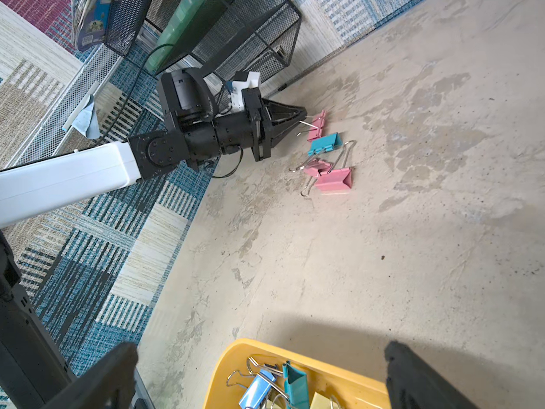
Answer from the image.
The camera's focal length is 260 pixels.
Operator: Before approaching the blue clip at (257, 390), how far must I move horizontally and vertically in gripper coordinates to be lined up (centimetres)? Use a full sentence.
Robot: It's 0.4 cm to the left and 20.4 cm down in the gripper's frame.
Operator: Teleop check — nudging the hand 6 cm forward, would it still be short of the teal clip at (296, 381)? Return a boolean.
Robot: True
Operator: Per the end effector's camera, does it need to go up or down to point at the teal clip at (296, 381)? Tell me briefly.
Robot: Move the hand down.
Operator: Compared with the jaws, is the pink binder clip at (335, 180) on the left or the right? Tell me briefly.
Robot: That's right.
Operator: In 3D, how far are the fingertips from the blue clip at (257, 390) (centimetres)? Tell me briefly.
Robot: 23.3 cm from the fingertips.
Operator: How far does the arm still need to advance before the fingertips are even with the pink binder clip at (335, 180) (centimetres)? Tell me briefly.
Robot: 27.8 cm ahead.
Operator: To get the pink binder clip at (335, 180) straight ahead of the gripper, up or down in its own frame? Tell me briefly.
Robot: It's down in the gripper's frame.
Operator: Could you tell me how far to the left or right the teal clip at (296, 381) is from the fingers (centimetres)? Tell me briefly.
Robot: Looks like 3.3 cm to the right.
